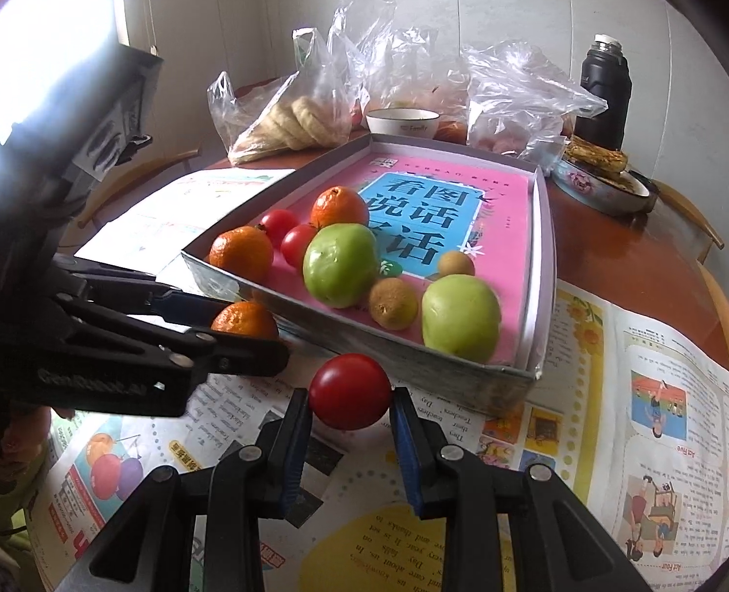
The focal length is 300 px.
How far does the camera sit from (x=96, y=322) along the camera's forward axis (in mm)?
73

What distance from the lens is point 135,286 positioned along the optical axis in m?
0.126

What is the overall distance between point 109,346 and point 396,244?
0.629 ft

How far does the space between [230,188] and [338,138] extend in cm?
19.1

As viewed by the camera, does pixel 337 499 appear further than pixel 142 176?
No

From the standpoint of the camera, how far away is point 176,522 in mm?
46

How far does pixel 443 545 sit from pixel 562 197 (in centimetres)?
40.0

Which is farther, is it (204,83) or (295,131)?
(204,83)

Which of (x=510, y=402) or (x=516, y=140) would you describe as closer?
(x=510, y=402)

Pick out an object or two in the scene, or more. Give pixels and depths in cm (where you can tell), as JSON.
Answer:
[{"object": "red tomato", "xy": [349, 390], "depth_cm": 10.4}, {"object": "dark flask", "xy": [605, 92]}, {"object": "white bowl", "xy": [401, 122], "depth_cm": 37.1}]

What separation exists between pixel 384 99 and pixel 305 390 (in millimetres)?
515

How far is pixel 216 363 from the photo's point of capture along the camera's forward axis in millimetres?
108

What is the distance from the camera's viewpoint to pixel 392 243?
0.724 ft

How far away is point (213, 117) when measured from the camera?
390 millimetres

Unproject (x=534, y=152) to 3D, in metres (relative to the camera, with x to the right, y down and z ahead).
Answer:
(0.226, -0.194, 0.319)

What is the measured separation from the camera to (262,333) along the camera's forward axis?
147 mm

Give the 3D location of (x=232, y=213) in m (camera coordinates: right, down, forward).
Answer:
(-0.105, -0.068, 0.217)

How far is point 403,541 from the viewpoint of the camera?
9.1cm
